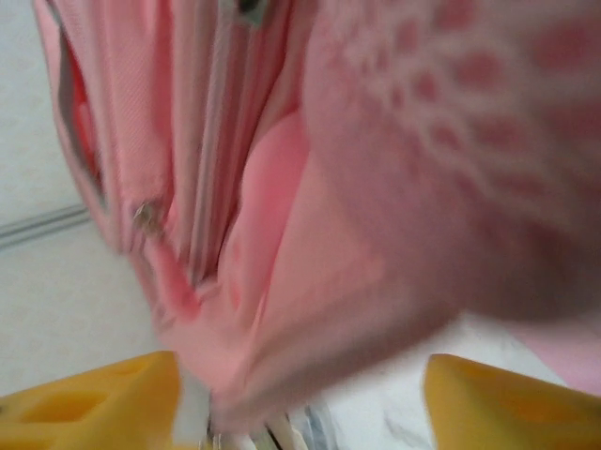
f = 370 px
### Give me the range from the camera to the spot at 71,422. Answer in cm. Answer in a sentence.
From the lens, the spot at 71,422 is about 6.0 centimetres away.

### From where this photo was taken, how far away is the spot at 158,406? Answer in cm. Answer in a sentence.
The distance between the camera and the spot at 158,406 comes out to 8.1 centimetres.

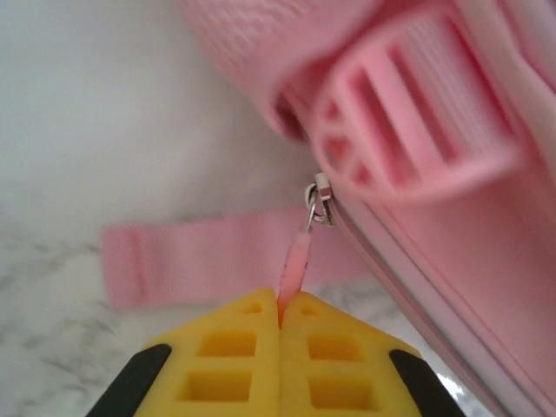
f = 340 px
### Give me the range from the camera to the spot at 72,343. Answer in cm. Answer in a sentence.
From the lens, the spot at 72,343 is about 10.6 centimetres away.

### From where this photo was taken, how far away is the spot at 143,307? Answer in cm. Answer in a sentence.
The distance between the camera and the spot at 143,307 comes out to 11.0 centimetres.

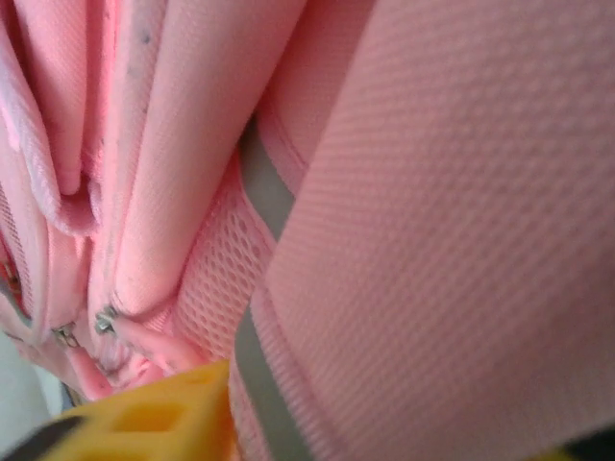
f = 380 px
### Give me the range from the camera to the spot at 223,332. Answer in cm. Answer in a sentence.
From the lens, the spot at 223,332 is about 11.6 centimetres away.

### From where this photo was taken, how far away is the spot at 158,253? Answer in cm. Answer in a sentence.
The distance between the camera and the spot at 158,253 comes out to 12.2 centimetres.

